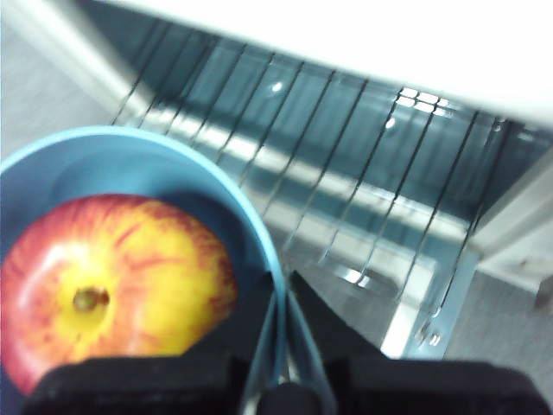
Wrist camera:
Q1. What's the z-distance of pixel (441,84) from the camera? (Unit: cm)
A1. About 11.3 cm

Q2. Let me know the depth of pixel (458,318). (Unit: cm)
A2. About 27.4 cm

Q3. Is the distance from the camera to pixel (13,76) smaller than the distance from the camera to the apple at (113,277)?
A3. No

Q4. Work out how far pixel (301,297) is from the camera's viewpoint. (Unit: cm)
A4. About 10.8 cm

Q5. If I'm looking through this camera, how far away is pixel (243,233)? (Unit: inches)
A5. About 5.9 in

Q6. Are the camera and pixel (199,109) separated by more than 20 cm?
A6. Yes

